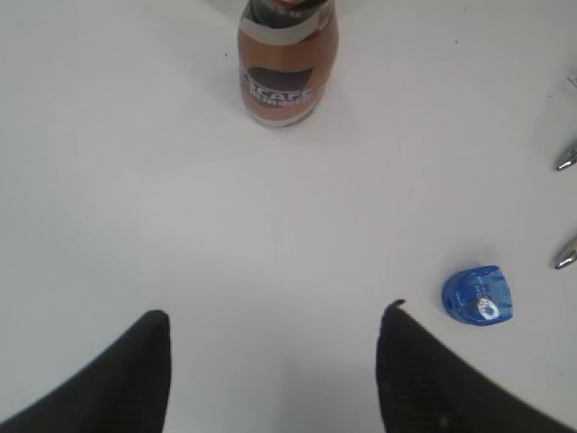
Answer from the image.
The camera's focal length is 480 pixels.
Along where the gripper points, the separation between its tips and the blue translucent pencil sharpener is 6.7 in.
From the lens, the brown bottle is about 9.2 in away.
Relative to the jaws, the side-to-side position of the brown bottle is 0.3 in to the right.
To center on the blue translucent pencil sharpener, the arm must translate right.
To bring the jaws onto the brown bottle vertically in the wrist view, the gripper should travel 2.8 in up.
